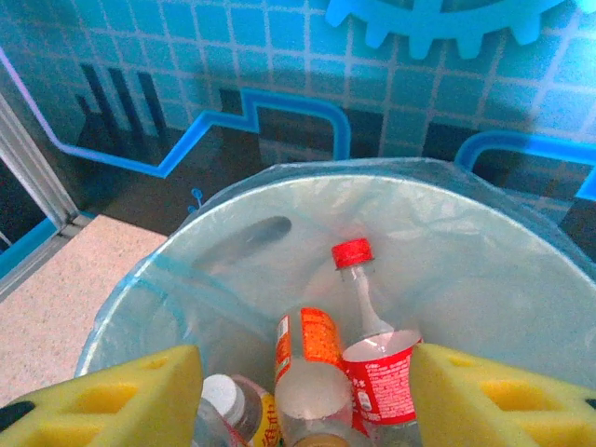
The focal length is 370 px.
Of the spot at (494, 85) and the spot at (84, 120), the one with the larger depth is the spot at (84, 120).
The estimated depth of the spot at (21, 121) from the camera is 57.0 centimetres.
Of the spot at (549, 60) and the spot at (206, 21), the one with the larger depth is the spot at (206, 21).
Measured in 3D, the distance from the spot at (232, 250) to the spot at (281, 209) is 4.6 centimetres.
